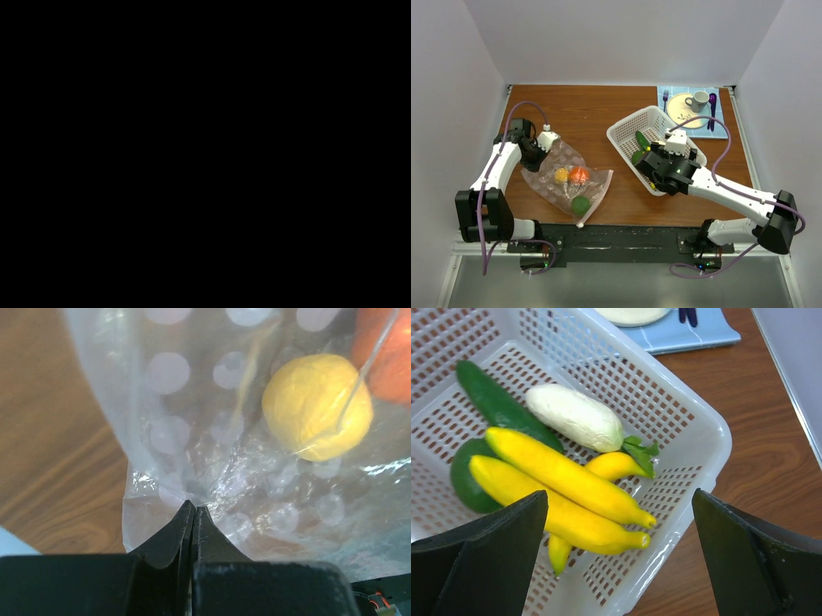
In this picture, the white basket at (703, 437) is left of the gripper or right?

Right

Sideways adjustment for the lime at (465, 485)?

Left by 15.0 centimetres

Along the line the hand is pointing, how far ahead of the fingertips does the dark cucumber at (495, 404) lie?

About 15.0 centimetres

